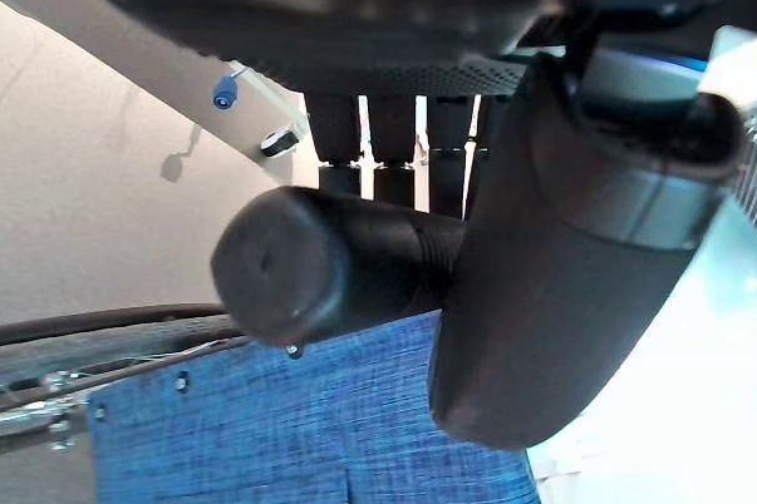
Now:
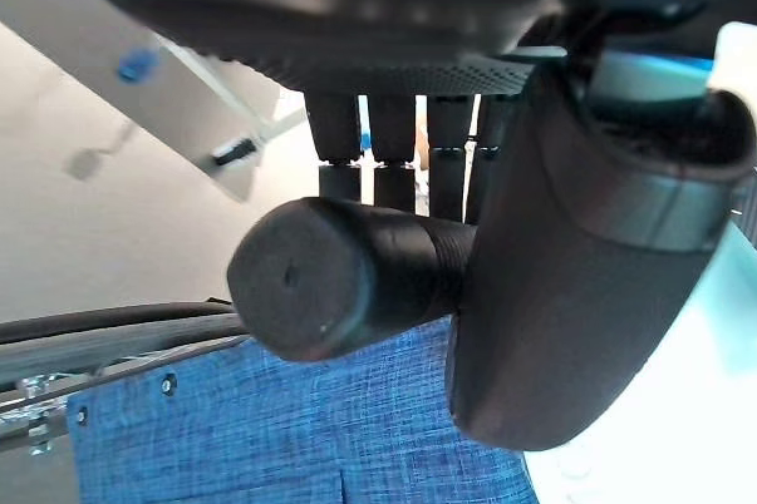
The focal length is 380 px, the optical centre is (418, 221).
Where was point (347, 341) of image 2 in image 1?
on the gripper
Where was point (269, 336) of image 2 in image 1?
on the gripper
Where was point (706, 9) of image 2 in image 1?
on the gripper
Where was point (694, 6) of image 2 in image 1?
on the gripper
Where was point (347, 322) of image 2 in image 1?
on the gripper
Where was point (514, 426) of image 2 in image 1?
on the gripper
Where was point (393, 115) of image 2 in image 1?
on the gripper
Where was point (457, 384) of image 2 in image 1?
on the gripper
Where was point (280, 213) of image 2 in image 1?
on the gripper
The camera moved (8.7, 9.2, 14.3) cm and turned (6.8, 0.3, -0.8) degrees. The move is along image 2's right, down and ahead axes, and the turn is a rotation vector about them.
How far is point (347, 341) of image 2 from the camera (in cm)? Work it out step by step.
In image 1: it moves with the camera, so can't triangulate
Depth ≈ 6.4 cm
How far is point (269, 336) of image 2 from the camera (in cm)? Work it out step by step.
In image 1: it moves with the camera, so can't triangulate
Depth ≈ 6.6 cm
